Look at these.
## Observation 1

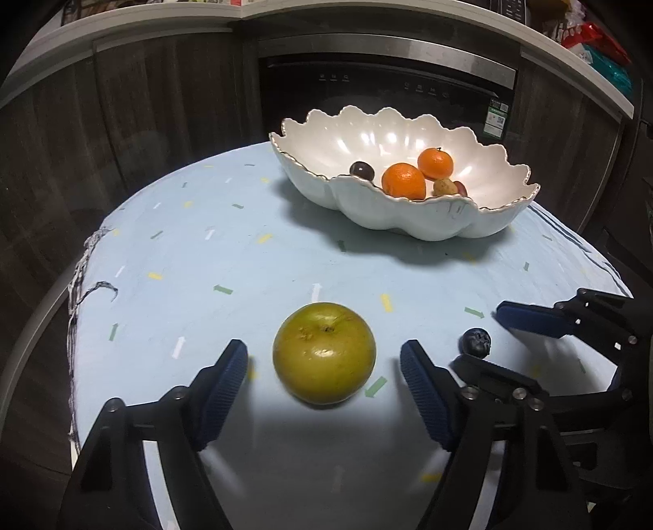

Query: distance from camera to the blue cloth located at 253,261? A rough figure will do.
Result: about 0.19 meters
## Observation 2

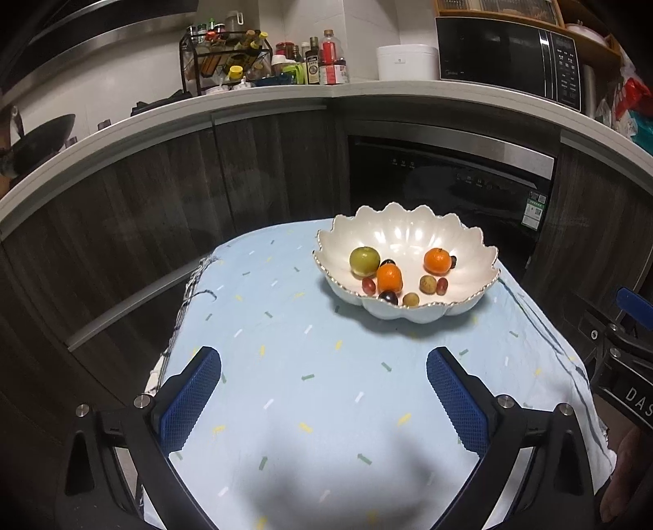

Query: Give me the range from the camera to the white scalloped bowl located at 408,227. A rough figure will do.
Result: about 0.45 meters
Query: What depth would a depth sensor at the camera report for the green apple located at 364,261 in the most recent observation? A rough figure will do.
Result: about 0.37 meters
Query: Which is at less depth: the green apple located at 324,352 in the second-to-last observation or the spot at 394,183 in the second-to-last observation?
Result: the green apple located at 324,352 in the second-to-last observation
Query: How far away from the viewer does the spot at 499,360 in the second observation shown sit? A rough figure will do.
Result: about 0.24 meters
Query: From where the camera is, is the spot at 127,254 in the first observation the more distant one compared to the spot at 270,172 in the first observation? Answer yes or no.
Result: no
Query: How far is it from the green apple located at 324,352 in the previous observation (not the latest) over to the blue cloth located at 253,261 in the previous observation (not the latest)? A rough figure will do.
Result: about 0.11 meters
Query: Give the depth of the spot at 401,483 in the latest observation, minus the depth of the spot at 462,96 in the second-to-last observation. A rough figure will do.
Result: -0.19 meters
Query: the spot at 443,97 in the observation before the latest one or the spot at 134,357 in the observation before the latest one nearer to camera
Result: the spot at 134,357 in the observation before the latest one
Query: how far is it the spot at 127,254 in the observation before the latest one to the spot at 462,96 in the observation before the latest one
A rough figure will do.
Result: about 0.61 meters
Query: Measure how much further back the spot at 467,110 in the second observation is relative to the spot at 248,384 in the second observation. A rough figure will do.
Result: about 0.13 meters
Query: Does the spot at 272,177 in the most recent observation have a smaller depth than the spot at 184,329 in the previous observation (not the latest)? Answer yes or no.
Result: no
